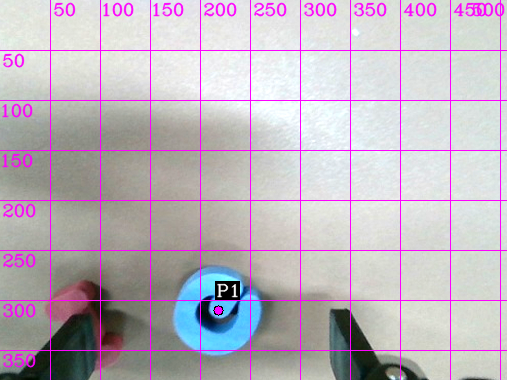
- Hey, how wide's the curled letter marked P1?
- 32 millimeters.
